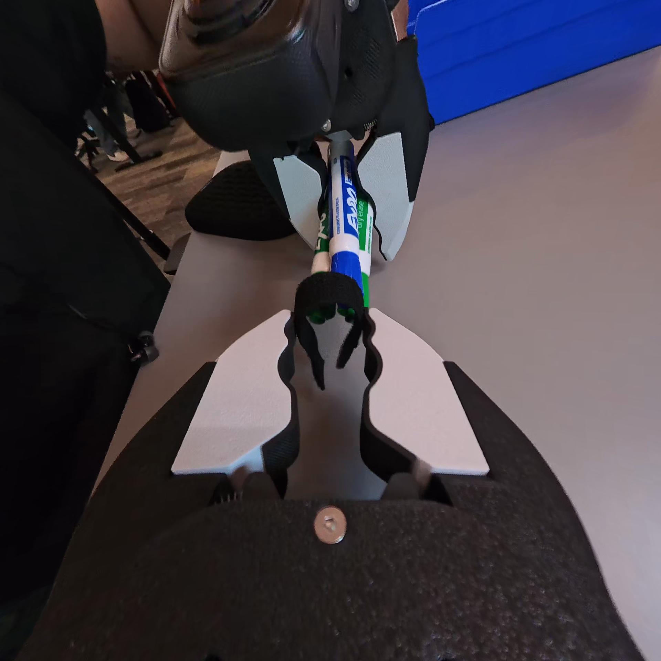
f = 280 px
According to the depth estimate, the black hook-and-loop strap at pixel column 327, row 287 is 120 mm from the camera.
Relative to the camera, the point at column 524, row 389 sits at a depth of 157 mm.
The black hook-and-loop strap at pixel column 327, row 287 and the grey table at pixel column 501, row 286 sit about 144 mm from each other.
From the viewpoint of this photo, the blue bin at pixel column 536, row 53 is 283 mm away.
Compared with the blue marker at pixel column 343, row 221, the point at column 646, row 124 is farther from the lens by 87 mm.
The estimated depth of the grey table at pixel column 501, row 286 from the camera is 196 mm.
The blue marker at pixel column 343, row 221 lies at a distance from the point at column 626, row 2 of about 381 mm.
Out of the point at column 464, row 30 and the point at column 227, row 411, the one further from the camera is the point at column 464, row 30.
